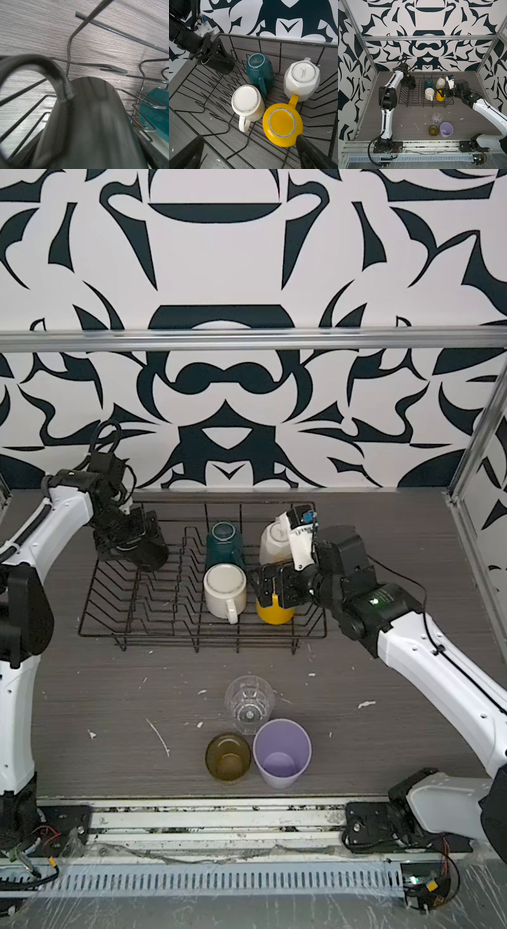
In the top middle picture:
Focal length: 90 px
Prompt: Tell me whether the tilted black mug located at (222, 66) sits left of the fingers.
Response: Yes

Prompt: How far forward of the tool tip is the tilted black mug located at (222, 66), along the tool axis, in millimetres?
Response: About 280 millimetres, forward only.

